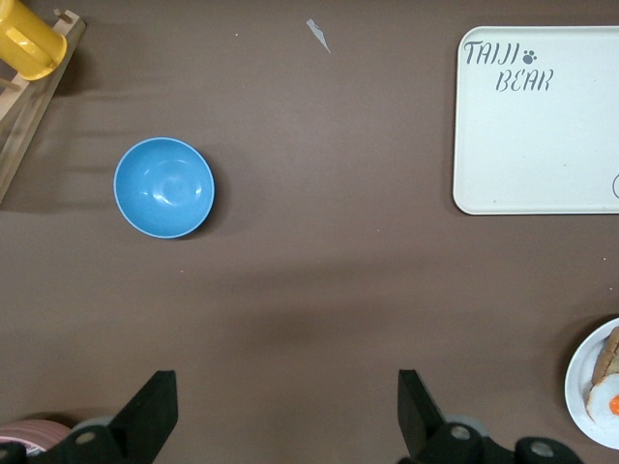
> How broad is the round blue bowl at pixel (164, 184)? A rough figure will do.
13 cm
